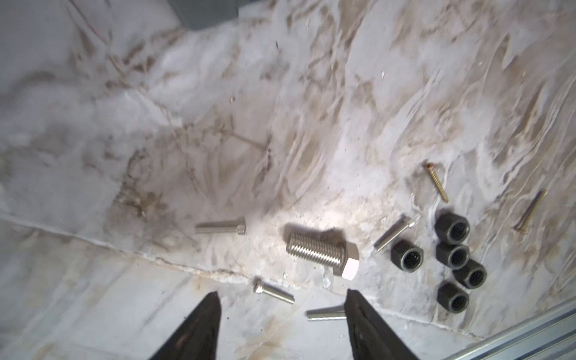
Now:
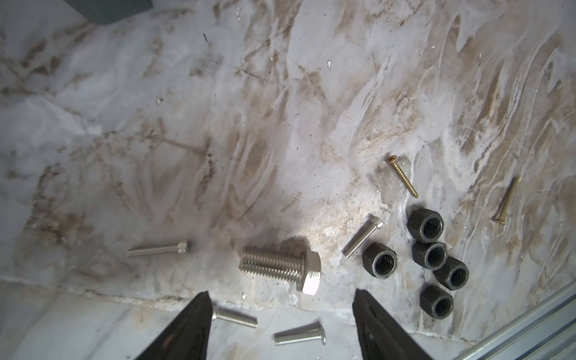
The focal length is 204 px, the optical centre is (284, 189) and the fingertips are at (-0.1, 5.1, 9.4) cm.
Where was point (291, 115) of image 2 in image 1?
[343, 120]
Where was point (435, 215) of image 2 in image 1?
[462, 220]
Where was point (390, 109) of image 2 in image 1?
[432, 120]
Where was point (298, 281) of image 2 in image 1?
[337, 267]
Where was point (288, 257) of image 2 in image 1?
[328, 245]
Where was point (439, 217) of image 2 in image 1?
[465, 222]
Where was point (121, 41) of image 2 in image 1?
[206, 45]
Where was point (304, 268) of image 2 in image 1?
[344, 256]
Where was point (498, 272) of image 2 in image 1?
[512, 277]
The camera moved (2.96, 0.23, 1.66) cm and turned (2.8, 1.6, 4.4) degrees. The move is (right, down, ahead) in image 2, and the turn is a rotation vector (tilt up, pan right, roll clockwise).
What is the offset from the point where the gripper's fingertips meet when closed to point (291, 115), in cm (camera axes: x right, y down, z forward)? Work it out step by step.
In image 1: (343, 120)
Lens distortion: small
Corrected for the turn = (343, 120) rotated by (-2.8, -1.6, -4.4) degrees = (331, 127)
Parallax in x = 331 − 291 = 40 px
Pixels from centre = 331 − 284 = 47 px
Depth = (focal length × move right − pixels from centre × move ahead) ÷ parallax = (204 × 2.96 − 47 × 1.66) ÷ 40 = (603.84 − 78.02) ÷ 40 = 525.82 ÷ 40 = 13.1 cm
Right of the camera ≈ 0.5 cm
Down from the camera ≈ -4.4 cm
From the fingertips = (right, down, depth) − fingertips = (0.5, -4.4, 13.1) − (-0.1, 5.1, 9.4) = (0.6, -9.5, 3.7) cm
Between the fingers? no
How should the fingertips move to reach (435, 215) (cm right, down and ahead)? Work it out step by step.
In image 1: (462, 220)
Lens distortion: small
Corrected for the turn = (462, 220) rotated by (-2.8, -1.6, -4.4) degrees = (456, 216)
Parallax in x = 456 − 435 = 21 px
Pixels from centre = 456 − 284 = 172 px
Depth = (focal length × move right − pixels from centre × move ahead) ÷ parallax = (204 × 2.96 − 172 × 1.66) ÷ 21 = (603.84 − 285.52) ÷ 21 = 318.32 ÷ 21 = 15.2 cm
Right of the camera ≈ 11.4 cm
Down from the camera ≈ 1.8 cm
From the fingertips = (right, down, depth) − fingertips = (11.4, 1.8, 15.2) − (-0.1, 5.1, 9.4) = (11.5, -3.3, 5.8) cm
Between the fingers? no
